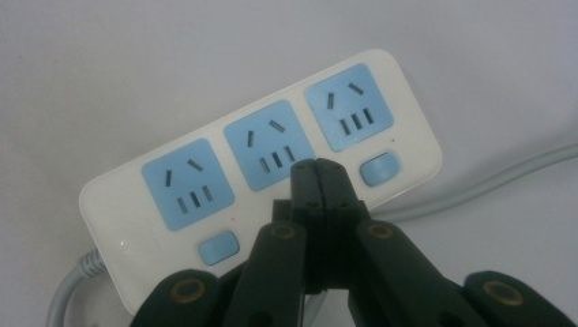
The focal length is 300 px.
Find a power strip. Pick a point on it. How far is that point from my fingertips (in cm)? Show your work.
Where the fingertips would meet: at (311, 180), depth ≈ 11.2 cm
Power strip: at (177, 207), depth ≈ 13.6 cm
Ahead = object depth - fingertip depth = 13.6 - 11.2 = 2.4 cm
Right of the fingertips ≈ -6.0 cm
Down from the fingertips ≈ 1.4 cm
Straight-line distance = √(ahead² + right² + down²) = √(2.4² + (-6.0)² + 1.4²) = 6.6 cm
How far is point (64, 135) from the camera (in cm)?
16.5
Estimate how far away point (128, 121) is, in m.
0.167
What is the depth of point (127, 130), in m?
0.167
